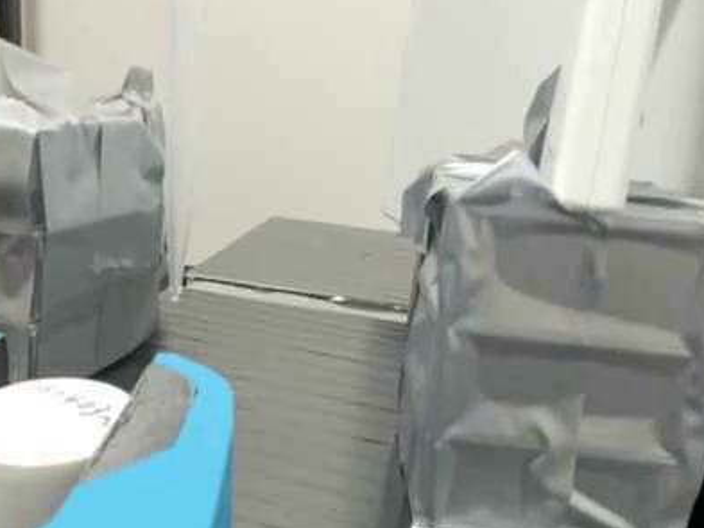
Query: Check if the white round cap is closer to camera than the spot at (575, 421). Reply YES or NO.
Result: YES
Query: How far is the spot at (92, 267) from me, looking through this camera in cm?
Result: Maybe 32.3 centimetres.
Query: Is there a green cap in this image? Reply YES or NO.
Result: NO
